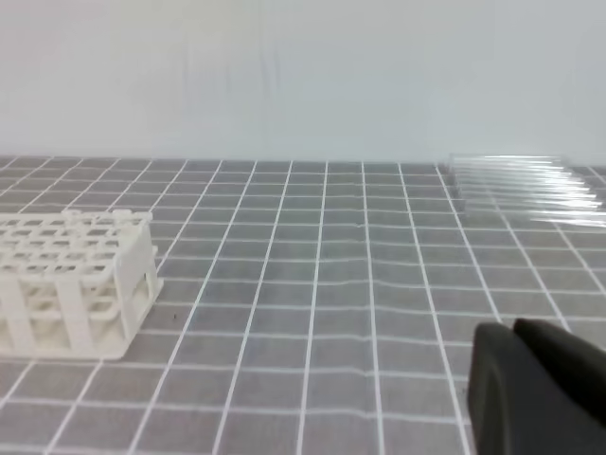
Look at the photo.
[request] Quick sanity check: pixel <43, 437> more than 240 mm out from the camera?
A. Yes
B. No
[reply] A
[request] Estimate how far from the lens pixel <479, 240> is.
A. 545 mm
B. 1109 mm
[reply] A
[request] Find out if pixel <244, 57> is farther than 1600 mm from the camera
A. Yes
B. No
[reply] B
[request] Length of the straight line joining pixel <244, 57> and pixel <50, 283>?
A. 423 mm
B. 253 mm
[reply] A
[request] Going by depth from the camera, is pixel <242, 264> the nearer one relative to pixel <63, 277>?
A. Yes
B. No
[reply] B
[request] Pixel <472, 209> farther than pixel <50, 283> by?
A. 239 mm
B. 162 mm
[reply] A
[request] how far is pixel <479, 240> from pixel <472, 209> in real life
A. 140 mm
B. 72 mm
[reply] B
